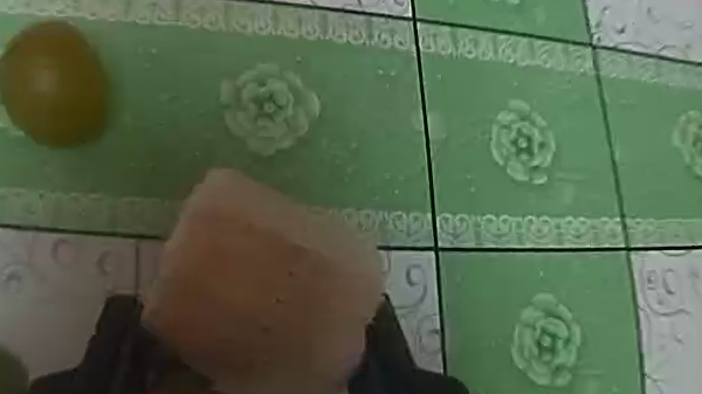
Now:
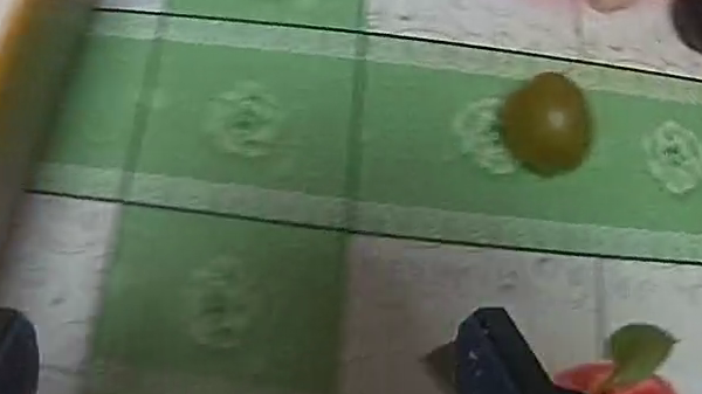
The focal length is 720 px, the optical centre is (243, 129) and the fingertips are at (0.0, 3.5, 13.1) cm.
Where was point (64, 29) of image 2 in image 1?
out of view
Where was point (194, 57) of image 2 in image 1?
out of view
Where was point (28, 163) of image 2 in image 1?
out of view
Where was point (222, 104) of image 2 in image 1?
out of view
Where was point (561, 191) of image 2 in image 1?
[89, 156]
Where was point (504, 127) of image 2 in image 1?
[1, 83]
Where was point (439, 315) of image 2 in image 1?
out of view
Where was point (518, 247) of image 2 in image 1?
[30, 226]
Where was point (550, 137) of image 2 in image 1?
[42, 95]
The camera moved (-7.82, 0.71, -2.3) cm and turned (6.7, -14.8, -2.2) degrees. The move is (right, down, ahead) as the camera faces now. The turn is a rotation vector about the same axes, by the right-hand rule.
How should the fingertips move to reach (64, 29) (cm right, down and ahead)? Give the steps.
In image 1: out of view, so can't triangulate
Depth by eye ≈ 19.0 cm
Right of the camera = (x - centre x) · depth / focal length = (64 - 243) · 19.0 / 720 = -4.7 cm
Down from the camera = (y - centre y) · depth / focal length = (29 - 129) · 19.0 / 720 = -2.6 cm
Offset = (right, down, depth) - fingertips = (-4.7, -2.6, 19.0) - (0.0, 3.5, 13.1) = (-4.7, -6.1, 5.9) cm
Between the fingers? no
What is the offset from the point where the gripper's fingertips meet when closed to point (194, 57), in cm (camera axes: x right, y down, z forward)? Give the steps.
In image 1: out of view, so can't triangulate
Depth by eye ≈ 20.4 cm
Right of the camera = (x - centre x) · depth / focal length = (194 - 243) · 20.4 / 720 = -1.4 cm
Down from the camera = (y - centre y) · depth / focal length = (57 - 129) · 20.4 / 720 = -2.0 cm
Offset = (right, down, depth) - fingertips = (-1.4, -2.0, 20.4) - (0.0, 3.5, 13.1) = (-1.4, -5.5, 7.3) cm
Between the fingers? no
